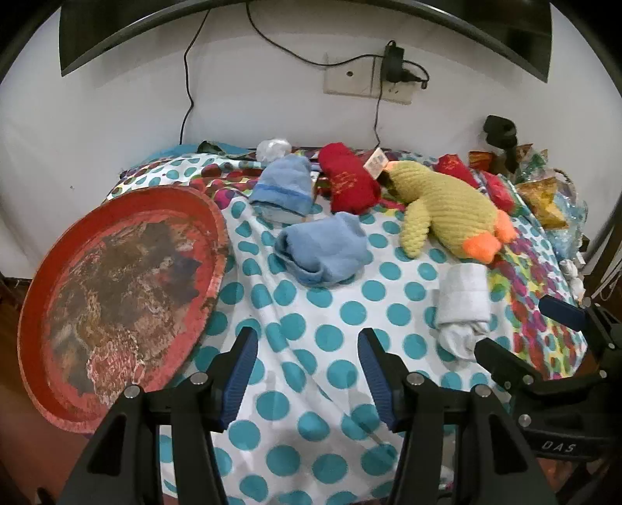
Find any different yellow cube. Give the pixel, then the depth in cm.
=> I don't see any different yellow cube in this image.
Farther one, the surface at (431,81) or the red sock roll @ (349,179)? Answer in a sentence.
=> It's the surface at (431,81).
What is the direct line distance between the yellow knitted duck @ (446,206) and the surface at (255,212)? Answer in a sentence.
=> I get 22.7 cm.
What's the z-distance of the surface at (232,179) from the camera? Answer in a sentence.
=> The camera is 34.8 cm from the surface at (232,179).
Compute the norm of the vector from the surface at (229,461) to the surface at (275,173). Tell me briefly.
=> Around 27.0 cm.
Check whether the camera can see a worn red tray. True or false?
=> true
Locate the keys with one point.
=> No keys in view, so I can't say.
